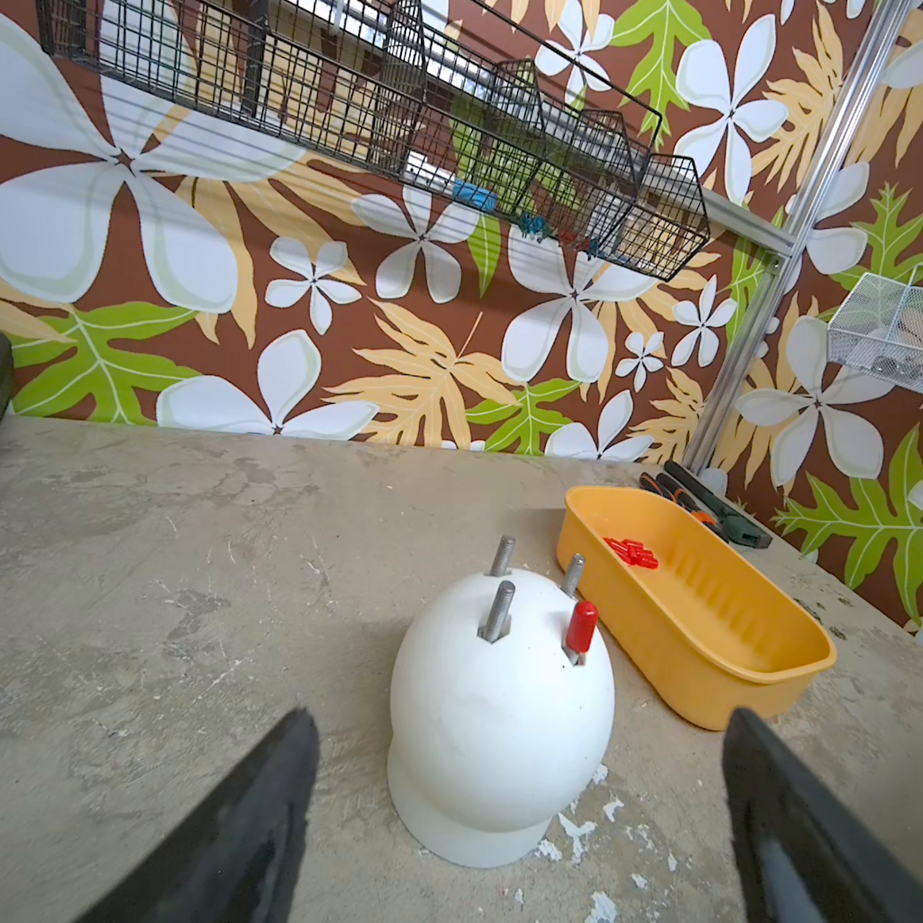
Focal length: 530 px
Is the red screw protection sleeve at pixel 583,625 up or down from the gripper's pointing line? down
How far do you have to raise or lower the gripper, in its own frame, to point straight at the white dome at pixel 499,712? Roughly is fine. 5 in down
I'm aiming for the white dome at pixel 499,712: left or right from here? left
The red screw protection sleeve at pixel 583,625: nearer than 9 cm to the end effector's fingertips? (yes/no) no
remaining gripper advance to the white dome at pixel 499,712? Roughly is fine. 4 in
